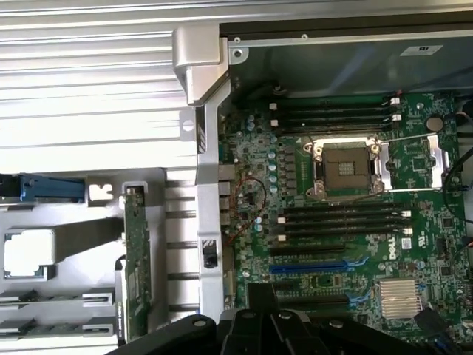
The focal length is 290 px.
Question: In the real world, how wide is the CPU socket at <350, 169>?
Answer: 0.086 m wide.

